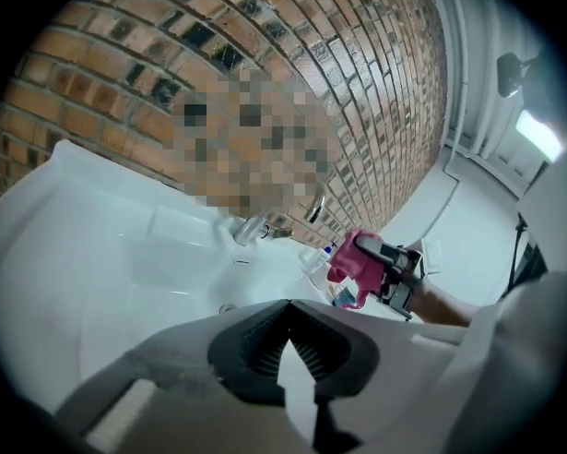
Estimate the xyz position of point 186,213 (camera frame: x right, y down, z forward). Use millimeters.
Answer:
(-234, -33, 295)

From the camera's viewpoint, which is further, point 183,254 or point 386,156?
point 386,156

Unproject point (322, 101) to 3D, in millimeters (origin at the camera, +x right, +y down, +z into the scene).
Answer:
(101, -331, 284)

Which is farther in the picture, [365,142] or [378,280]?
[365,142]

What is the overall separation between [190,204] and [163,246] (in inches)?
4.67

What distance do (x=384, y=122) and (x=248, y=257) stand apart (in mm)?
722

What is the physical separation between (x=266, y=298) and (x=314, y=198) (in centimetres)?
38.6

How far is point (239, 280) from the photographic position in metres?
0.377

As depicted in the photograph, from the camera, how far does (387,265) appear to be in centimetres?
21.4

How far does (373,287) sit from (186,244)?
386 mm

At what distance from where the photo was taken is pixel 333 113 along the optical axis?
1.044 feet

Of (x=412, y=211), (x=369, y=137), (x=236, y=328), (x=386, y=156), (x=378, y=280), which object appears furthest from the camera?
(x=412, y=211)

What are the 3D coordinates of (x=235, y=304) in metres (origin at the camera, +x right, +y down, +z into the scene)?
(-0.140, 0.227, 0.362)

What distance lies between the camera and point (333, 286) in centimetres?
58.3

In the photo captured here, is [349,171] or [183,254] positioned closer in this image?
[183,254]

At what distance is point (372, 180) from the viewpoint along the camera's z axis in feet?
2.040

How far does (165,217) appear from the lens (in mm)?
248

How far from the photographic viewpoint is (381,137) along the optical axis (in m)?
0.456

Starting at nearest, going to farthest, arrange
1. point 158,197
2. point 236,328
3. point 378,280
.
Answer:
point 236,328
point 378,280
point 158,197

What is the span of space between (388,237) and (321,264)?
1.102 metres

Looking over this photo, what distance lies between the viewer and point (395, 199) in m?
0.949

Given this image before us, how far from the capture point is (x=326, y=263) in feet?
1.816

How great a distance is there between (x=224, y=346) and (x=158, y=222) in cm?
30.6
